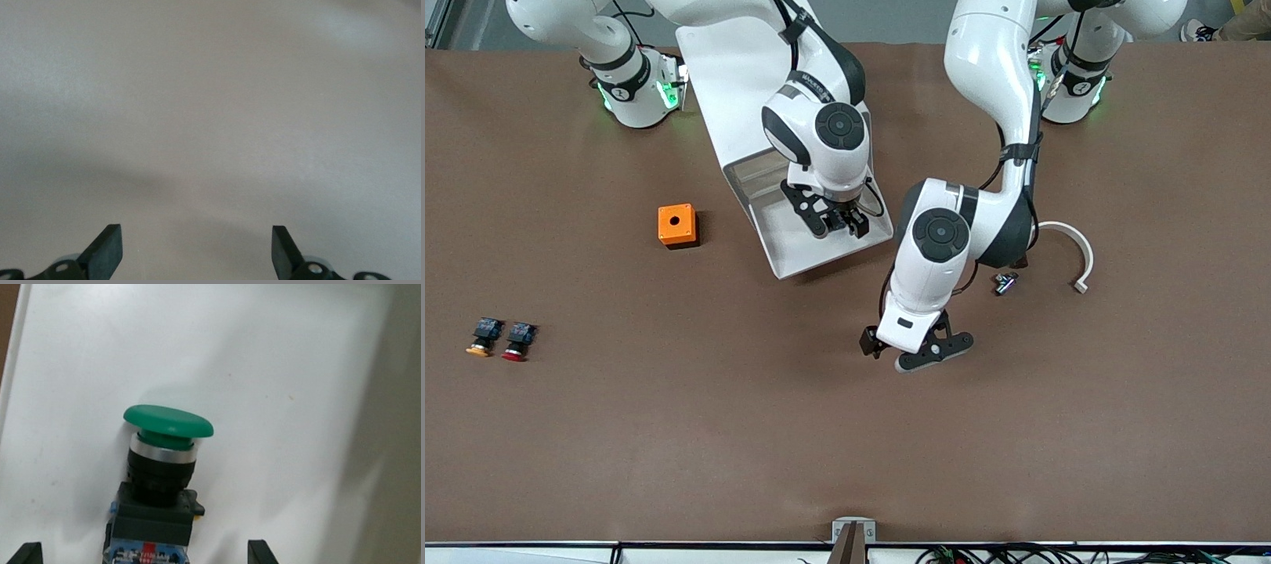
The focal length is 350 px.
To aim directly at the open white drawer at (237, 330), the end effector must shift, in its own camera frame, up.
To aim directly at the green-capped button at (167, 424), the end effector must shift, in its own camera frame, up.
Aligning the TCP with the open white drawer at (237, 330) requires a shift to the right.
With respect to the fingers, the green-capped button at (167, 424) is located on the right.
